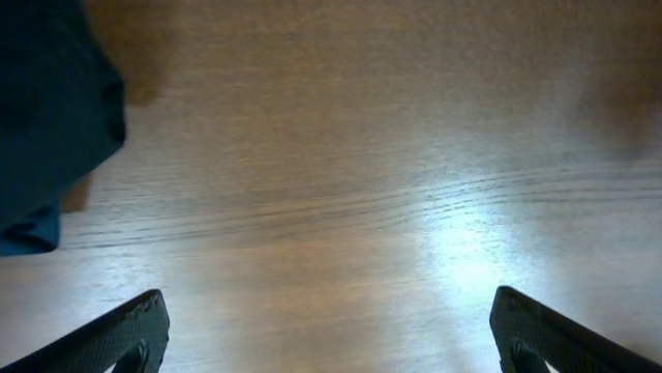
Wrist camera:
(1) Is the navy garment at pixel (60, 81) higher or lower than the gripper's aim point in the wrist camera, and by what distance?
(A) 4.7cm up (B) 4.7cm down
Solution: (A)
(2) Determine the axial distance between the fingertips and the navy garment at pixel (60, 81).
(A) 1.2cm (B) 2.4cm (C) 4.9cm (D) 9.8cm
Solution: (D)
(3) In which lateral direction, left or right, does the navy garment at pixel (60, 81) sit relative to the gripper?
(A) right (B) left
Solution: (B)
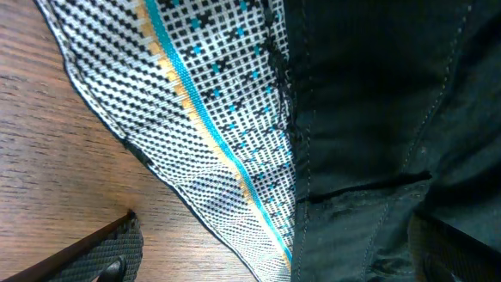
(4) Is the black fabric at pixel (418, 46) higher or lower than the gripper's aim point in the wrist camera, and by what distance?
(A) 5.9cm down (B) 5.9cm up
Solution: (B)
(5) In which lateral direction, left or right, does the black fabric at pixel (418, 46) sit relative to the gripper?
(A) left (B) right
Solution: (B)
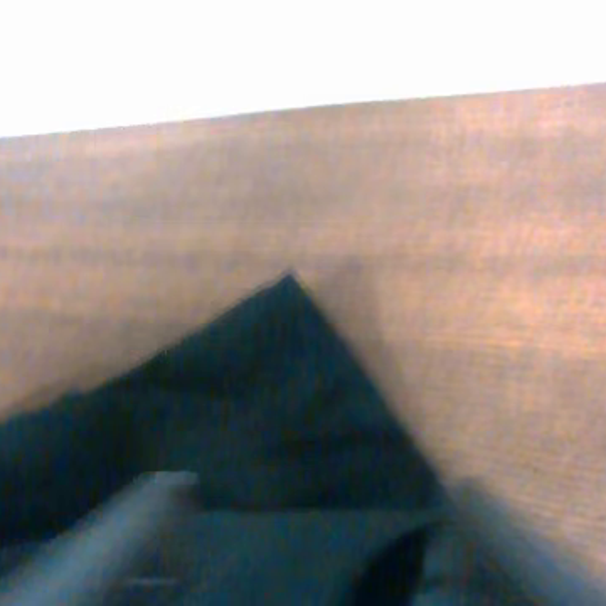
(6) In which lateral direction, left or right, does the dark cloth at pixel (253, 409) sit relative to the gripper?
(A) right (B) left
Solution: (B)
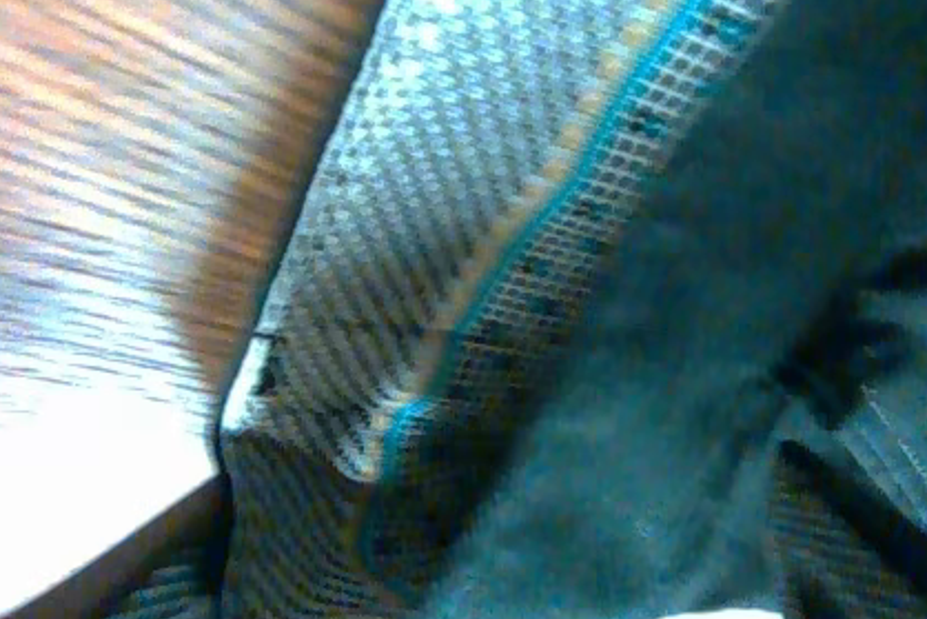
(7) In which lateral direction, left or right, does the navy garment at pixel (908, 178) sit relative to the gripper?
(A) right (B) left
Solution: (A)
